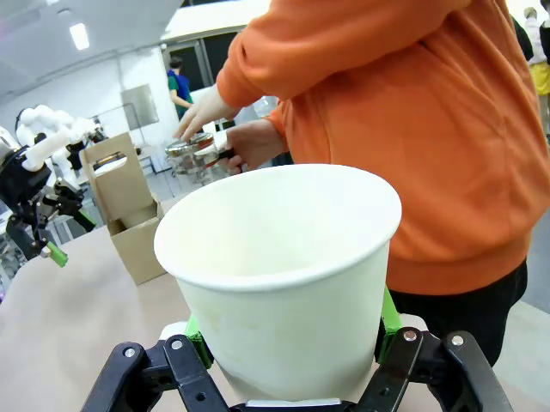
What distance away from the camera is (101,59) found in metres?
5.053

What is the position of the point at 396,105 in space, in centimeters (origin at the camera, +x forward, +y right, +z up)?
(26.6, 11.4, 10.2)

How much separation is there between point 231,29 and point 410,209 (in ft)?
22.486

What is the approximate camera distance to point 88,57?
4689 mm

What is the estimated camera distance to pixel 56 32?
2713mm

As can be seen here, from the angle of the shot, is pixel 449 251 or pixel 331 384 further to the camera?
pixel 449 251

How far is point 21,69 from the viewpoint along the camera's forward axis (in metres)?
3.299

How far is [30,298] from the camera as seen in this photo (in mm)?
484

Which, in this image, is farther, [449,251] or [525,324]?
[525,324]

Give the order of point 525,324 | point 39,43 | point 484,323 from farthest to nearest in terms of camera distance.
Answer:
1. point 39,43
2. point 525,324
3. point 484,323

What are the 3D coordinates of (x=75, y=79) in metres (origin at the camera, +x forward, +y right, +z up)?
(4.921, -3.956, 2.670)

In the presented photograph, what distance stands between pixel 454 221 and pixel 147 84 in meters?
6.571

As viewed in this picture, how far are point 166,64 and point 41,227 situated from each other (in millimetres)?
6434

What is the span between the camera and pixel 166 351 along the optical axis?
94mm

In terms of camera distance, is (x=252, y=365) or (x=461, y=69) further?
(x=461, y=69)

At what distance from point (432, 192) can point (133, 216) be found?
0.487 m

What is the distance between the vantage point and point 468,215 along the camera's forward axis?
0.254 meters

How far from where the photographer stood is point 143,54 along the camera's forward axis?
5.417m

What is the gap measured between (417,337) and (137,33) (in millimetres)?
5941

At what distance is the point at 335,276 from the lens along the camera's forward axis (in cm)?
7.2

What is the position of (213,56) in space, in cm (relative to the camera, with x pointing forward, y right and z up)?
(584.3, -126.3, 326.2)

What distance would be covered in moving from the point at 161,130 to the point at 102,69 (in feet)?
6.030

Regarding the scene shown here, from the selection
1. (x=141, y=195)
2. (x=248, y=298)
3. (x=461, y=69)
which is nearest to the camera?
(x=248, y=298)
